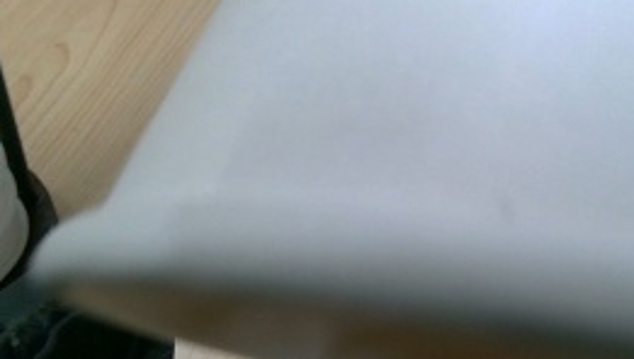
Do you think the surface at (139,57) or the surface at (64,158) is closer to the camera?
The surface at (64,158)
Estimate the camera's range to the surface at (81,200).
24.9 centimeters
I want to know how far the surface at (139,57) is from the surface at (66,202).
11.3 centimeters
